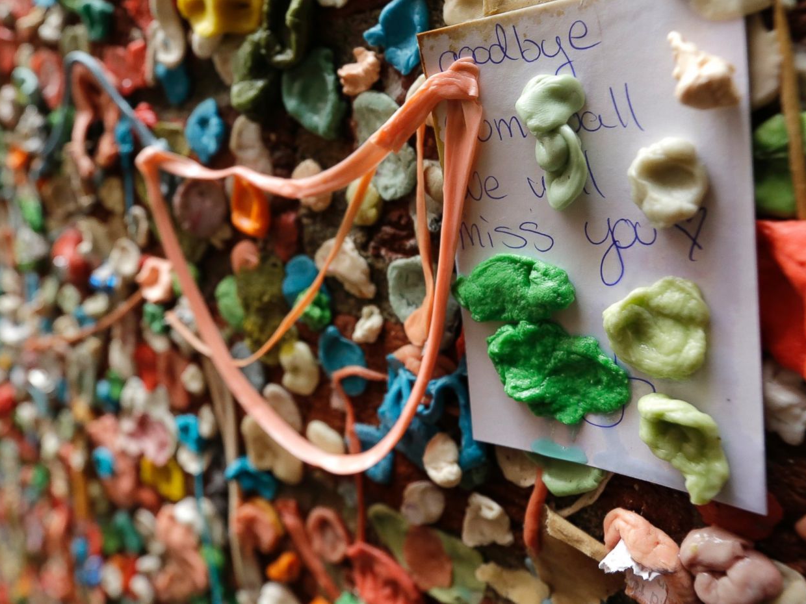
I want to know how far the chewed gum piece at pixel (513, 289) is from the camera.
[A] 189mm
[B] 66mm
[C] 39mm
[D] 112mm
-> A
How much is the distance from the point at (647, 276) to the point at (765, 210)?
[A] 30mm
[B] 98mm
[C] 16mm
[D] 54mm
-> A
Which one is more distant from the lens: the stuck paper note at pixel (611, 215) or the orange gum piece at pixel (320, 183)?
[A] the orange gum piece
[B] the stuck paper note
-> A
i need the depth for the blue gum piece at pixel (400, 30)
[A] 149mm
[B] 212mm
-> B
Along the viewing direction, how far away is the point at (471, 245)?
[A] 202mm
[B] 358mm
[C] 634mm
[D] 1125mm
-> A
